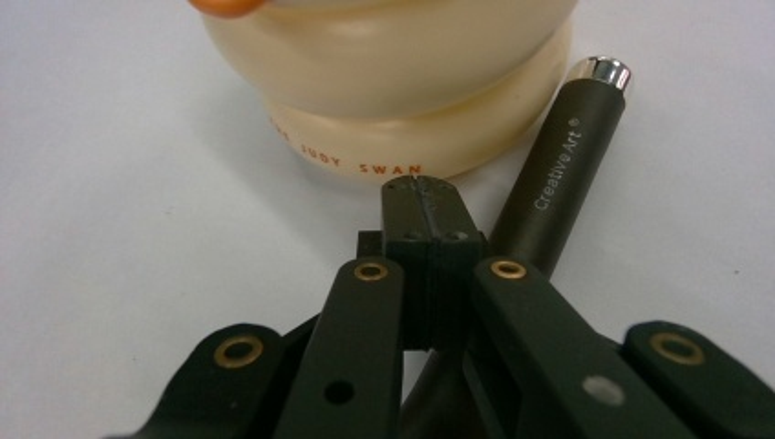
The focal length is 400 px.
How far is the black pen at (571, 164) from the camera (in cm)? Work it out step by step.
Actual span ≈ 1.8 cm
Endpoints: (533, 147), (595, 175)
Apparent span = √((595 − 533)² + (175 − 147)²) = 68 px
Depth = focal length × actual span / apparent span = 400 × 1.8 / 68 = 10.6 cm
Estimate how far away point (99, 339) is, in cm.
13.1
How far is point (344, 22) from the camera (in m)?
0.08
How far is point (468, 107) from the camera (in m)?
0.10
